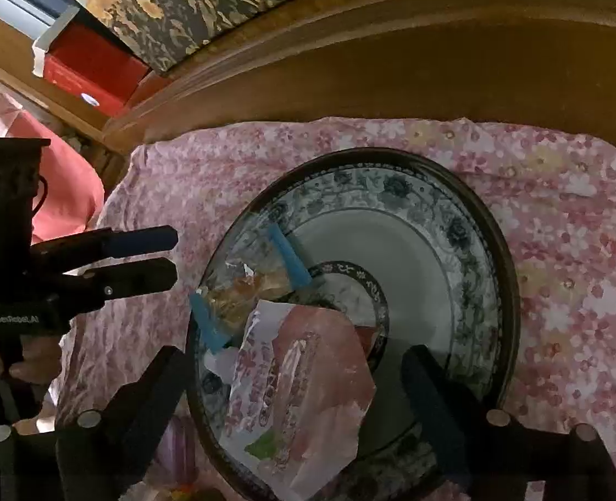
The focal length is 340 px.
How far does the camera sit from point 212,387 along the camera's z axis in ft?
0.579

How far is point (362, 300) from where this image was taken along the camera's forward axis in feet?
0.488

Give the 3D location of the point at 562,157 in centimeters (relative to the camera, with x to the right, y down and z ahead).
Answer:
(9.4, -3.5, 9.5)

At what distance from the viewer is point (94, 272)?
0.519 feet

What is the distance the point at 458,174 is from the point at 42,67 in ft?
2.272

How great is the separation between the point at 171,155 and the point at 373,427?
340 millimetres

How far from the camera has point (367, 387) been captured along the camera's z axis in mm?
106

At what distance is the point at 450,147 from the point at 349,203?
0.200 feet

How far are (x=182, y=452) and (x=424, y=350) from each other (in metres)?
0.155

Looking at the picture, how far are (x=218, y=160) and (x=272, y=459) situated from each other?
23.6 centimetres

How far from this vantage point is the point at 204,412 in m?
0.166

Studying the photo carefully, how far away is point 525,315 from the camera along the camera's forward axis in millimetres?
100

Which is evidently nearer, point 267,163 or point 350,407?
point 350,407

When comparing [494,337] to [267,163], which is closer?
[494,337]

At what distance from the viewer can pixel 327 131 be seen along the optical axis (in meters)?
0.185

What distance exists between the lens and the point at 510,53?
86 millimetres

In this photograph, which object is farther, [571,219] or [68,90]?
[68,90]

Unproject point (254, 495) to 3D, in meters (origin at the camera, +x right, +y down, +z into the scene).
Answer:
(-0.024, 0.111, 0.123)

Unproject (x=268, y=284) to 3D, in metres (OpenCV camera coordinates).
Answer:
(-0.020, 0.017, 0.174)

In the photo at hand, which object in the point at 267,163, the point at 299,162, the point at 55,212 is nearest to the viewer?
the point at 299,162

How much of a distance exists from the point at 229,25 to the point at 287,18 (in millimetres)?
73

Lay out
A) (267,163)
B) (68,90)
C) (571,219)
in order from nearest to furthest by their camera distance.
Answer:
(571,219), (267,163), (68,90)

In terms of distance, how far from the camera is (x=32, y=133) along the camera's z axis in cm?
53.3
